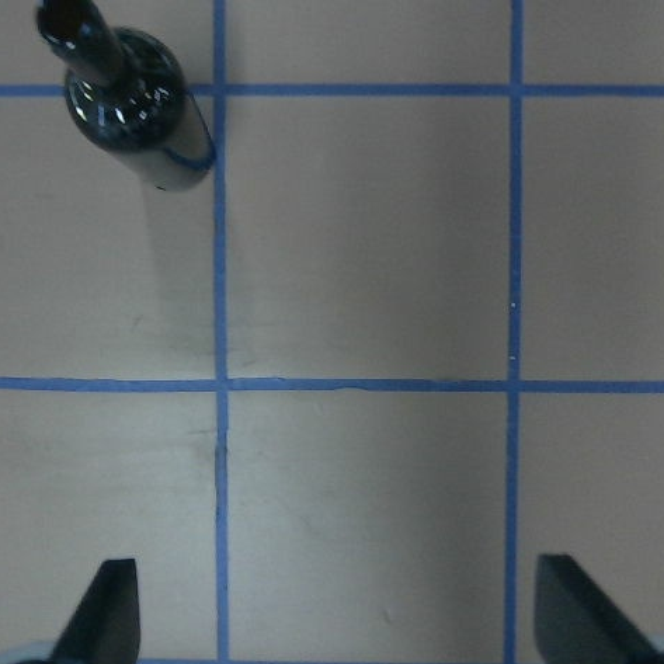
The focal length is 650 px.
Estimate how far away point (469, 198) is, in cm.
50.3
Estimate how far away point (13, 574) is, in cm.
52.1
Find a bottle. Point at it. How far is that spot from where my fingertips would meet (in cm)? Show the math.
Where the fingertips would meet: at (331, 572), depth ≈ 16.0 cm
Bottle: at (132, 105), depth ≈ 33.5 cm
Forward = object depth − fingertip depth = 33.5 − 16.0 = 17.5 cm
Right of the fingertips ≈ -9.0 cm
Down from the fingertips ≈ -17.7 cm
Straight-line distance = √(forward² + right² + down²) = √(17.5² + (-9.0)² + (-17.7)²) = 26.5 cm
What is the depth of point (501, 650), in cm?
51.7
